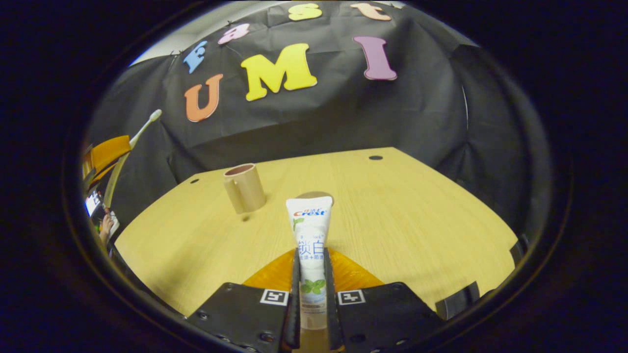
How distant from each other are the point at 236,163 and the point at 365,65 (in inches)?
31.01

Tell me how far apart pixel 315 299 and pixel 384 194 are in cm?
27.1

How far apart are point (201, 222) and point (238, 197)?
149mm

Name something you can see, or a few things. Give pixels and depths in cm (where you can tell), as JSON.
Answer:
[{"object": "toothpaste", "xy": [310, 230], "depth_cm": 12.5}, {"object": "coaster", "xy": [315, 194]}, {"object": "cup", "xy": [245, 187], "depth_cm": 29.3}]

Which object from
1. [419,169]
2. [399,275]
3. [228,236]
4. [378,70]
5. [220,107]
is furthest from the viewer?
[220,107]

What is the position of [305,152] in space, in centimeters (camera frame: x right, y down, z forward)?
(-4.3, -14.1, 69.8)

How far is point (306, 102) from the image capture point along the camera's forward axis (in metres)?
0.589

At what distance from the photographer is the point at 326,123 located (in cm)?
62.5

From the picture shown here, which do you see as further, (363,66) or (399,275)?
(363,66)

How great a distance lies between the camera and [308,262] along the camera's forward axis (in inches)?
4.19

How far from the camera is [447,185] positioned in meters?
0.279

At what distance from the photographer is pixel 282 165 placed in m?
0.589

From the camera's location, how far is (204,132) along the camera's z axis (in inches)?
25.94

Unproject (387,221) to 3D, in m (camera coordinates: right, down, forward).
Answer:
(0.116, 0.074, 0.226)

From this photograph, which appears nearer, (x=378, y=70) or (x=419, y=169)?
(x=419, y=169)

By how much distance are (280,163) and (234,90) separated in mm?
502

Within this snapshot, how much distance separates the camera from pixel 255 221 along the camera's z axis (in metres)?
0.281

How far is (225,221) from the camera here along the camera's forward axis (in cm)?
28.8
